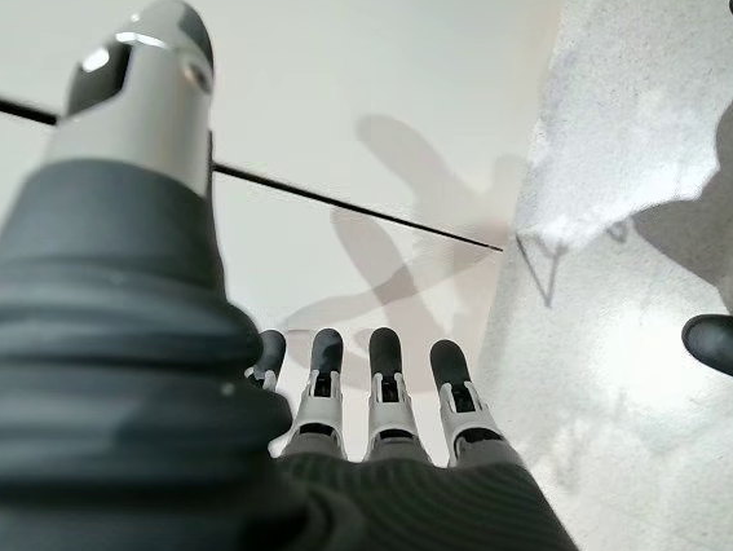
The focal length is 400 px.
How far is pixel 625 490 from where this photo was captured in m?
0.560

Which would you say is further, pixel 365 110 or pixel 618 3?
pixel 618 3

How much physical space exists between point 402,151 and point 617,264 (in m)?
0.427

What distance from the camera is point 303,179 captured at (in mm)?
188

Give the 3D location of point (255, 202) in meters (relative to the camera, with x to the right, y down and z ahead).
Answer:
(-0.046, -0.030, 0.165)

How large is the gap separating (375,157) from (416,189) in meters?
0.066

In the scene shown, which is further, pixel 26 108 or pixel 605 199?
pixel 605 199

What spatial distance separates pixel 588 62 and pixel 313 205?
0.555 m

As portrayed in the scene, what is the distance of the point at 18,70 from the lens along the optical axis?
3.66 inches

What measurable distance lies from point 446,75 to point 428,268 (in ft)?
0.486

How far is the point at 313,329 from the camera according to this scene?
22.4 centimetres

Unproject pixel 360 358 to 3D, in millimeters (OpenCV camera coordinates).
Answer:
(-5, 57, 280)

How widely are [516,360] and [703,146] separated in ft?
1.136

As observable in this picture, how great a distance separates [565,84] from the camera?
1.910 feet

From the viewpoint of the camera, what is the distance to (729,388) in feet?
1.699

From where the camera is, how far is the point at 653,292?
0.545 metres

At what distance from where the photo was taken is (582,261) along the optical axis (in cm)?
57.4

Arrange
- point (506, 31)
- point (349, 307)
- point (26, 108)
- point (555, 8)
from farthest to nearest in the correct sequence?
point (555, 8)
point (506, 31)
point (349, 307)
point (26, 108)

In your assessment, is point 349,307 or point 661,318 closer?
point 349,307

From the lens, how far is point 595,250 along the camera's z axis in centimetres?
56.9

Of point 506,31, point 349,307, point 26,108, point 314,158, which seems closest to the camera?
point 26,108

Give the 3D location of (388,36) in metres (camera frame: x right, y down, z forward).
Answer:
(0.011, -0.128, 0.218)

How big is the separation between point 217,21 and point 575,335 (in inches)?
22.78
